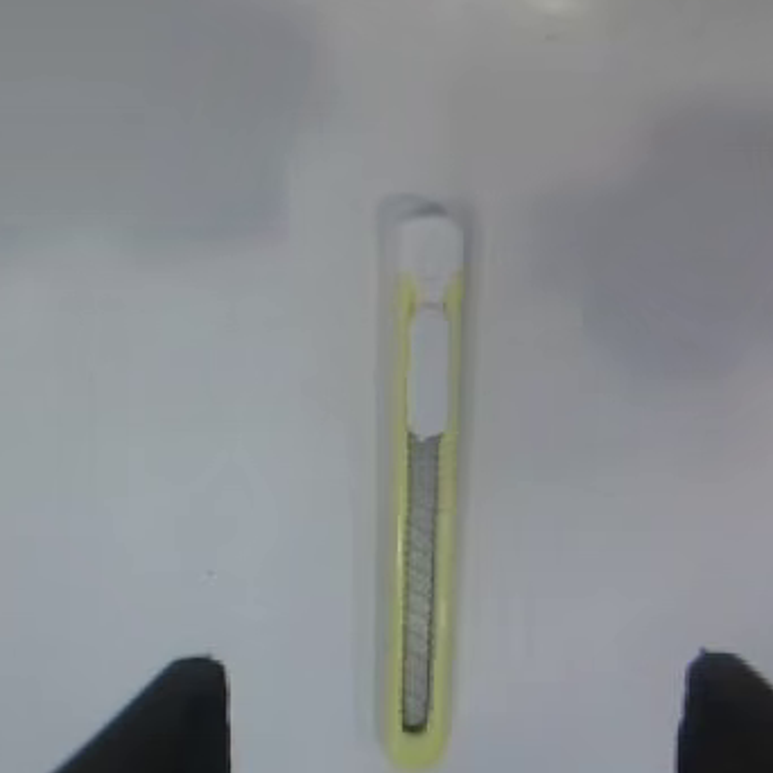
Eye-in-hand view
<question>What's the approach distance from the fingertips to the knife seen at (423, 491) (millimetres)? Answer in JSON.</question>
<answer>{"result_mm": 133}</answer>
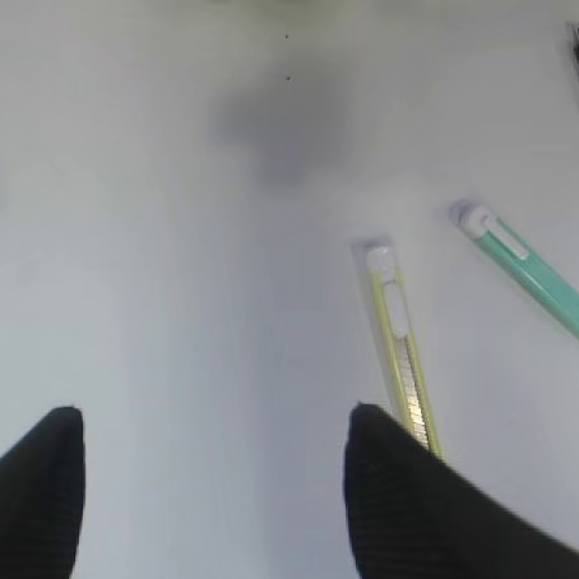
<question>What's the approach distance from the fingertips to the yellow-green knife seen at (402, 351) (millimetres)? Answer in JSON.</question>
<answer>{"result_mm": 196}</answer>
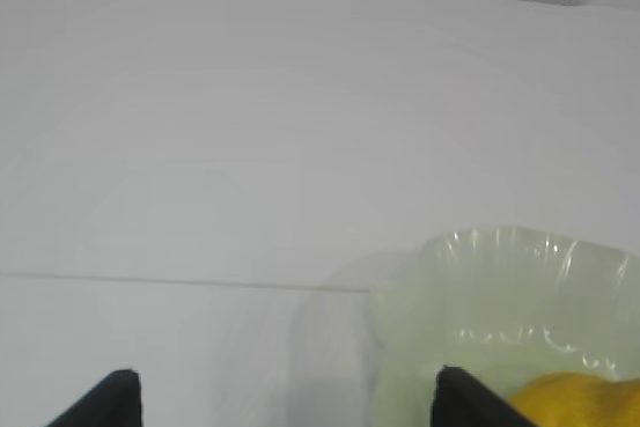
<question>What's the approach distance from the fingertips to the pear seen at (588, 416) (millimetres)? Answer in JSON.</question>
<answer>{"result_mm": 98}</answer>
